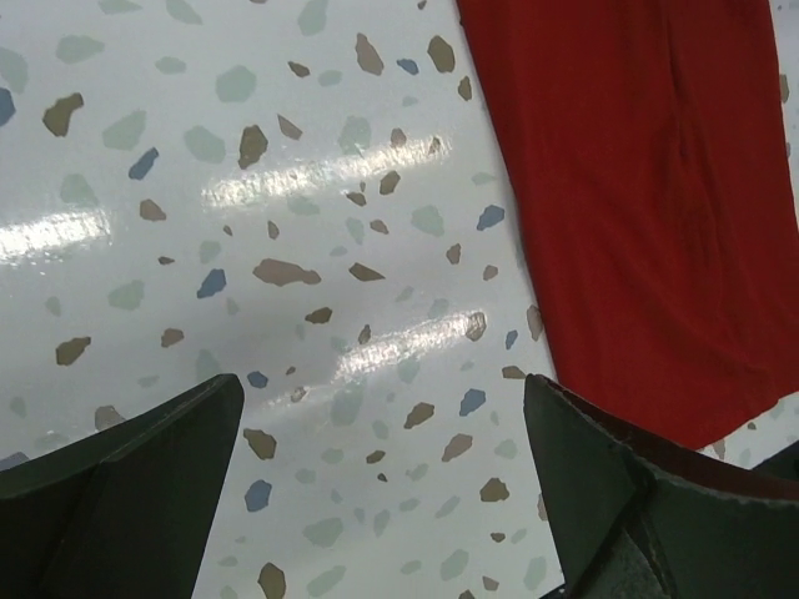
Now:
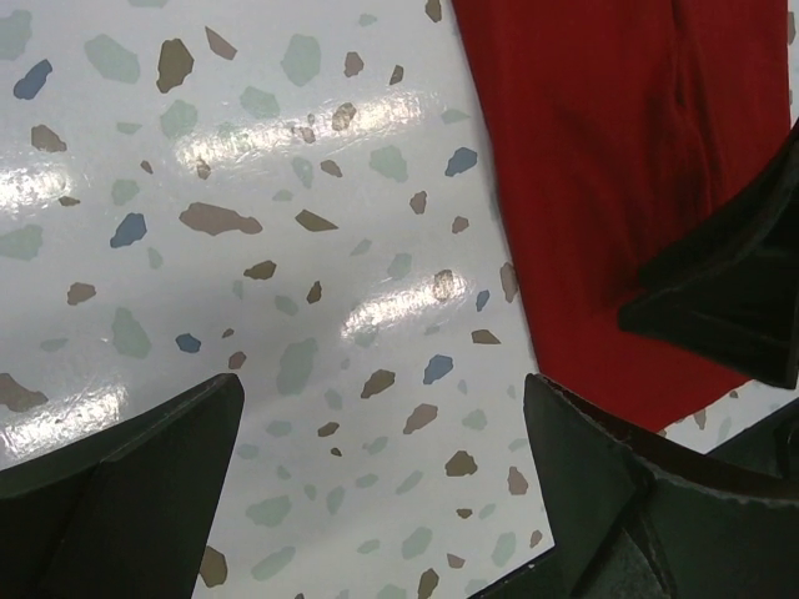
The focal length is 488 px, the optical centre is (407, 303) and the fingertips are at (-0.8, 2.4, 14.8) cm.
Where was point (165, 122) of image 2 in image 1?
[244, 193]
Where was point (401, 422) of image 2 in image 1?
[440, 450]
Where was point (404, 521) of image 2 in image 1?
[443, 543]
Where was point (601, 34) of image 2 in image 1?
[610, 104]
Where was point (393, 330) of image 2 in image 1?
[433, 366]
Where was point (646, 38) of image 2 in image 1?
[651, 105]
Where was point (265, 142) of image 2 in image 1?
[324, 207]
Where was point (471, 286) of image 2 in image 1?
[501, 327]
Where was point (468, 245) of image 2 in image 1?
[498, 290]
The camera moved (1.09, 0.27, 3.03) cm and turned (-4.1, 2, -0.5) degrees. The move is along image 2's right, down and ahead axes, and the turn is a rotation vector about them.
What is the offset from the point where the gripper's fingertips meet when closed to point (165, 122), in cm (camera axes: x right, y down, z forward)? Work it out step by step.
In image 1: (244, 193)
Lens distortion: small
With the camera's turn undone = (244, 193) rotated by (4.1, -2, 0.5) degrees = (223, 152)
Parallax in x = 223 − 165 = 58 px
Pixels from centre = 223 − 407 = -184 px
Depth = (focal length × move right − pixels from centre × move ahead) ÷ parallax = (488 × 1.09 − (-184) × 3.03) ÷ 58 = (531.92 − (-557.52)) ÷ 58 = 1089.44 ÷ 58 = 18.8 cm
Right of the camera = (x − centre x) × depth ÷ focal length = (165 − 407) × 18.8 ÷ 488 = -9.3 cm
Down from the camera = (y − centre y) × depth ÷ focal length = (122 − 303) × 18.8 ÷ 488 = -7.0 cm
Offset = (right, down, depth) − fingertips = (-9.3, -7.0, 18.8) − (-0.8, 2.4, 14.8) = (-8.5, -9.4, 4.0) cm
Between the fingers? no
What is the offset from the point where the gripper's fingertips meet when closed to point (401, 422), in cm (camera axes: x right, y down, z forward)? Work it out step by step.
In image 1: (440, 450)
Lens distortion: small
With the camera's turn undone = (440, 450) rotated by (4.1, -2, 0.5) degrees = (421, 413)
Parallax in x = 421 − 401 = 20 px
Pixels from centre = 421 − 407 = 14 px
Depth = (focal length × move right − pixels from centre × move ahead) ÷ parallax = (488 × 1.09 − 14 × 3.03) ÷ 20 = (531.92 − 42.42) ÷ 20 = 489.5 ÷ 20 = 24.5 cm
Right of the camera = (x − centre x) × depth ÷ focal length = (401 − 407) × 24.5 ÷ 488 = -0.3 cm
Down from the camera = (y − centre y) × depth ÷ focal length = (422 − 303) × 24.5 ÷ 488 = 6.0 cm
Offset = (right, down, depth) − fingertips = (-0.3, 6.0, 24.5) − (-0.8, 2.4, 14.8) = (0.5, 3.6, 9.7) cm
Between the fingers? no
